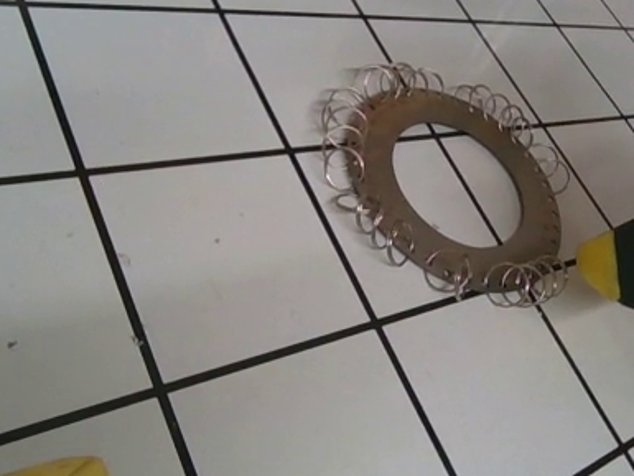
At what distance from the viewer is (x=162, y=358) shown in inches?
9.87

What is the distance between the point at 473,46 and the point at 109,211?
0.293 meters

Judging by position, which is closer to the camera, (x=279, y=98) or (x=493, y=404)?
(x=493, y=404)

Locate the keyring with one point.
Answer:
(476, 267)

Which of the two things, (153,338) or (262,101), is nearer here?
(153,338)

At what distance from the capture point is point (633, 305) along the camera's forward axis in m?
0.286

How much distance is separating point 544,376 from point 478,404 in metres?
0.046

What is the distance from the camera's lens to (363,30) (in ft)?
1.363

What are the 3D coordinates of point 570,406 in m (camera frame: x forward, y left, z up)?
(0.309, -0.125, -0.083)

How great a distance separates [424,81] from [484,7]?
13.0 centimetres

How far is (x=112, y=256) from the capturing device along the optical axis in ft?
0.875

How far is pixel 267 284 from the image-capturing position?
11.24 inches

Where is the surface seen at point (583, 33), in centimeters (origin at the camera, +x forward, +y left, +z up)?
(53.7, -22.7, 17.4)

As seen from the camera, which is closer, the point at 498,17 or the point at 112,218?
the point at 112,218

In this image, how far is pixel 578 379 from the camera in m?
0.320

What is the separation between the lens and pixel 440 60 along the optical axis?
1.412ft

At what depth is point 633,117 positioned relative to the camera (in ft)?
1.613

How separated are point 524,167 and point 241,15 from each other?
7.50 inches
